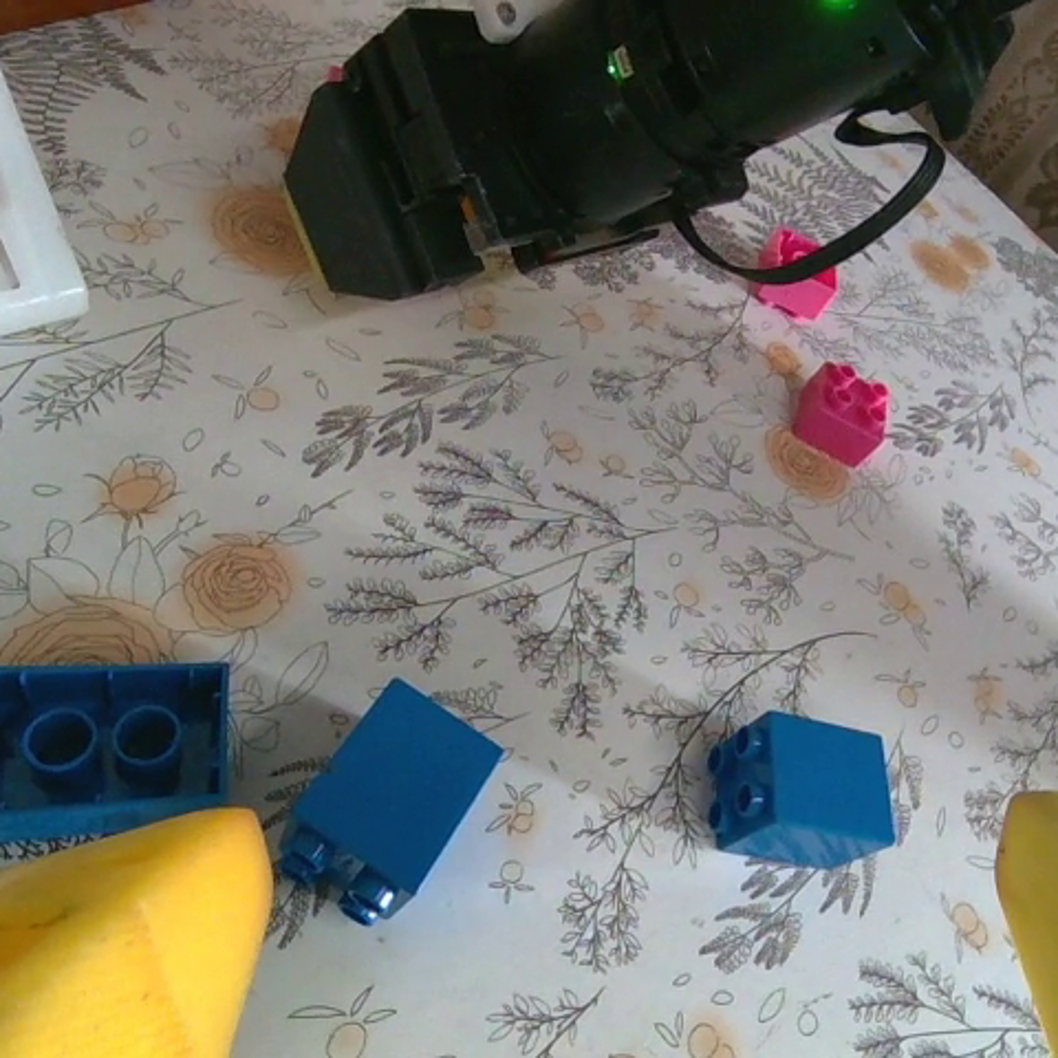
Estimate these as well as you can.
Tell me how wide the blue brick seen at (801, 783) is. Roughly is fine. Around 48 mm, I'd say.
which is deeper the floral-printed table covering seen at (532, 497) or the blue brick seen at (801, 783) The floral-printed table covering, by depth.
